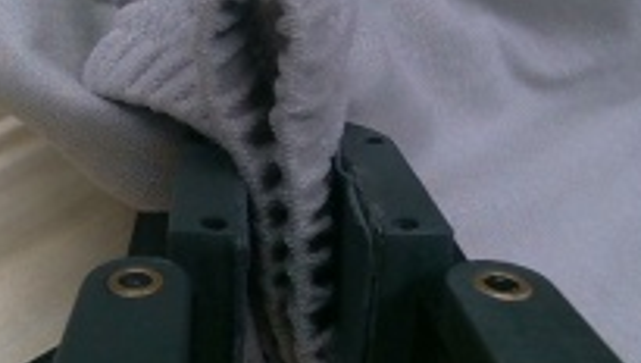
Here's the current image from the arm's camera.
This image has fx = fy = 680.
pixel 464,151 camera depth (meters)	0.16
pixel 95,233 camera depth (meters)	0.16
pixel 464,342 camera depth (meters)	0.07
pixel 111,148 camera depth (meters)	0.10
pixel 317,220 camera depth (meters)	0.09
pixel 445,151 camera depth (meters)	0.15
